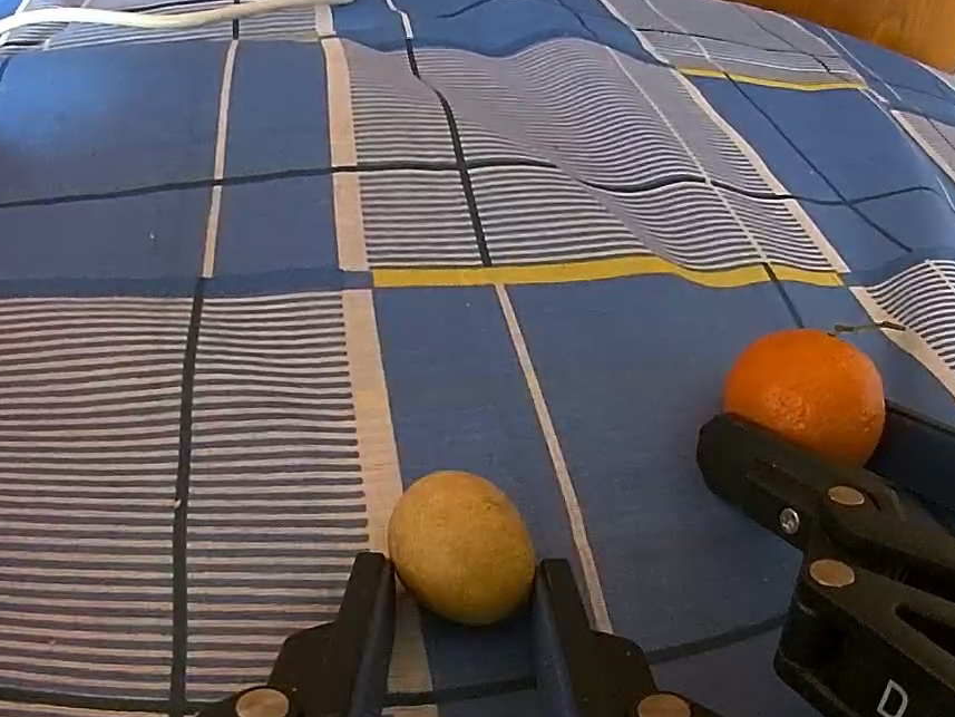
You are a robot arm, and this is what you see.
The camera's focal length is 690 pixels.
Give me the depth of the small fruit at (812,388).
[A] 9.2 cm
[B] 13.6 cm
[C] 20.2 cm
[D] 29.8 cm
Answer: B
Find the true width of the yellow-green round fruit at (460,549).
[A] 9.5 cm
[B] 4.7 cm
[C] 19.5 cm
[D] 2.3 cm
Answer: D
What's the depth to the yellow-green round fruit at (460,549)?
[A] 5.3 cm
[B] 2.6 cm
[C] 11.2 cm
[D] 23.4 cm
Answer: C
